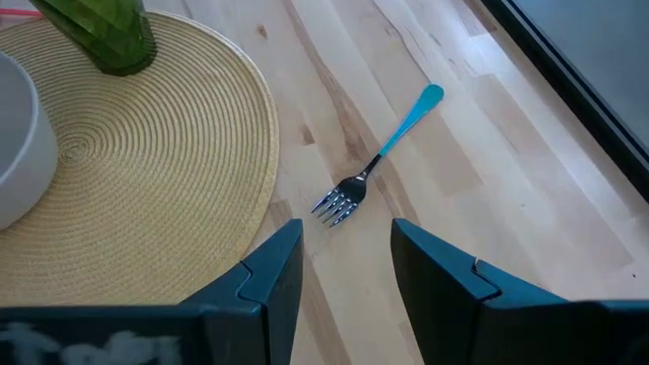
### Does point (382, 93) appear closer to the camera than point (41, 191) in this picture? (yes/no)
No

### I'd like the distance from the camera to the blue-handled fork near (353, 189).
29.4 cm

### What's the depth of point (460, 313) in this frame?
6.6 cm

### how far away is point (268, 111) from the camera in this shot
31.9 cm

